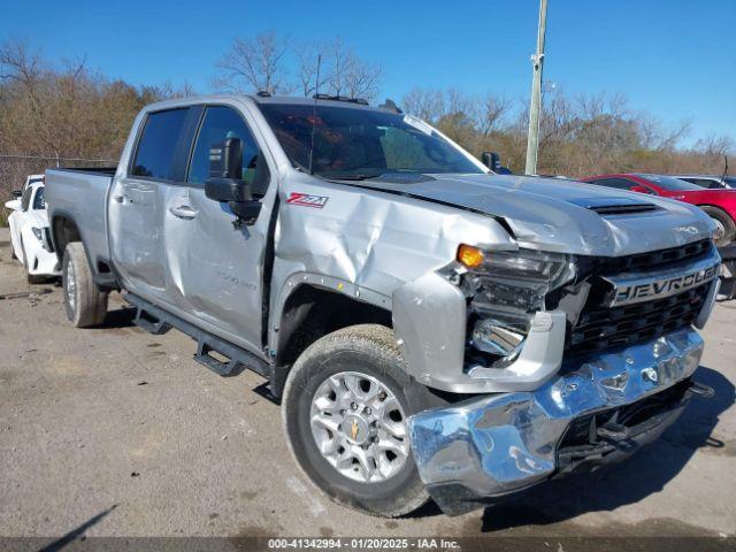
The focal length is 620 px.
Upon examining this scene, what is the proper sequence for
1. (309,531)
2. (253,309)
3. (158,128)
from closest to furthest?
(309,531)
(253,309)
(158,128)

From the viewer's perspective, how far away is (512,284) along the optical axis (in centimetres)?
240

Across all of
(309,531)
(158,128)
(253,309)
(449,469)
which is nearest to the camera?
(449,469)

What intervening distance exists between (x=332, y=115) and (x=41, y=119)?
1985 centimetres

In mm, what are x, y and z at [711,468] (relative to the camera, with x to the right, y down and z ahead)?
(2009, 1128, 3658)

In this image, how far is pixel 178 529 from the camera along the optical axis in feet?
9.46

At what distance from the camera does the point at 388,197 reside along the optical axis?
9.00 feet

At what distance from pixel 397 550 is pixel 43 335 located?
4554mm

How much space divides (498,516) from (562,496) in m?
0.44

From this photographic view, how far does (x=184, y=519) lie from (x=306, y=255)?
1.38 m

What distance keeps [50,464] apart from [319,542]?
1.67 m

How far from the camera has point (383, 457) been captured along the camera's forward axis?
2.83m

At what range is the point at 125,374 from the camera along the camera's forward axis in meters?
4.91

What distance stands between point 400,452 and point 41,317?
17.4 feet

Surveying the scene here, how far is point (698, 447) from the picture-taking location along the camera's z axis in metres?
3.92

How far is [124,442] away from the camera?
374 cm

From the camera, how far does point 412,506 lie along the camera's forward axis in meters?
2.74

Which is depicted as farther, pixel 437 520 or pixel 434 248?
pixel 437 520

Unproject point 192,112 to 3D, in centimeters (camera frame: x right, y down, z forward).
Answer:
(-121, -113, 431)

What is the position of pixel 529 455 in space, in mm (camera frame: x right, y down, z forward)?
(611, 680, 2361)

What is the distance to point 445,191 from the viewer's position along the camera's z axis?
2.88m

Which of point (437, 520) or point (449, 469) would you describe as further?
point (437, 520)
